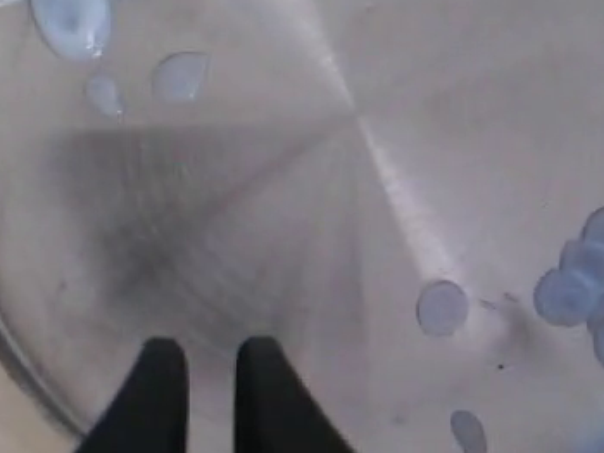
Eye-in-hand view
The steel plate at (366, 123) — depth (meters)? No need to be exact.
0.21
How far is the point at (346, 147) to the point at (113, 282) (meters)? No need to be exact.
0.07
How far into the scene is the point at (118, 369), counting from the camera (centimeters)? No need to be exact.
20
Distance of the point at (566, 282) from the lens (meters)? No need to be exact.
0.22
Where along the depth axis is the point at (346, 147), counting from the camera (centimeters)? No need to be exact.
21
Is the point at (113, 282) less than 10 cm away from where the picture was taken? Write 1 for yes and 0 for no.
0
